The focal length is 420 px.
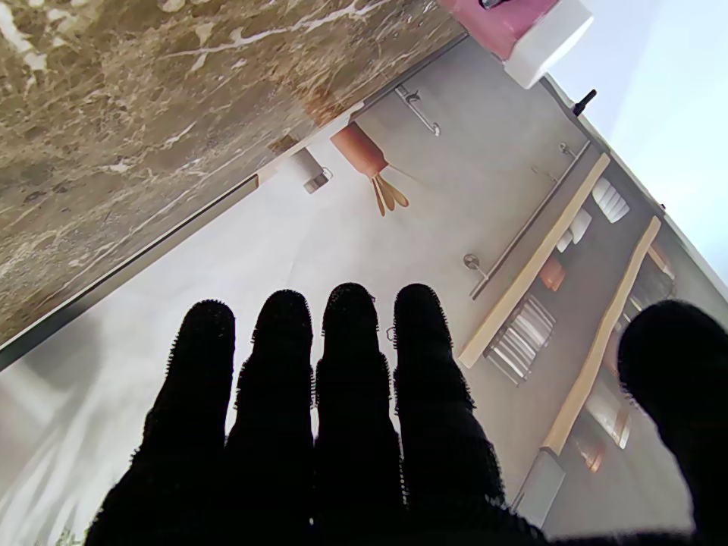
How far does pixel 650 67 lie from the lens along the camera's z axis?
3.700 feet

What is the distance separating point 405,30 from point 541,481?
714mm

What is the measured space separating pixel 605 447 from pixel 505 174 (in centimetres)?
56.4

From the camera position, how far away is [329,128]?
0.73 metres

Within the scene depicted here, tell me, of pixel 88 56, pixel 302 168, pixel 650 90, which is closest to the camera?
pixel 88 56

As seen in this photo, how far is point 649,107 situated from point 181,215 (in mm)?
1384

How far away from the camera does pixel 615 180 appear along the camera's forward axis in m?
1.02

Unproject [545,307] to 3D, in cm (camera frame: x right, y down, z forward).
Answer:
(35.4, 6.7, 81.0)

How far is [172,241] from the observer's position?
547mm

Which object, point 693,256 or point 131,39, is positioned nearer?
point 131,39

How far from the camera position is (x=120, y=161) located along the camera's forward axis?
0.931 ft

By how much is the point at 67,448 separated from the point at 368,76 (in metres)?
0.58

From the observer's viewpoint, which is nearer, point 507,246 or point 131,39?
point 131,39

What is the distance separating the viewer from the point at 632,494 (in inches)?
30.17

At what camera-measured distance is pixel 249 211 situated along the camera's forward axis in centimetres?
63.3

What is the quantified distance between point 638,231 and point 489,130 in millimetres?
458

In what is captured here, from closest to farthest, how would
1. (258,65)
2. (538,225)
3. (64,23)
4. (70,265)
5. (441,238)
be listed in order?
1. (64,23)
2. (258,65)
3. (70,265)
4. (441,238)
5. (538,225)

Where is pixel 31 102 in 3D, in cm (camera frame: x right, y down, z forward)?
(-15.3, -7.9, 18.7)

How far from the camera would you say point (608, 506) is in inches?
28.92

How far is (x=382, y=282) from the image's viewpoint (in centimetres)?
69.1

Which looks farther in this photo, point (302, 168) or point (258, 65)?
point (302, 168)

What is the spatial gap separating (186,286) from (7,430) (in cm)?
24.7

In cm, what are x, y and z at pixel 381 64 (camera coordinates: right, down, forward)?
(2.2, -27.4, 54.4)
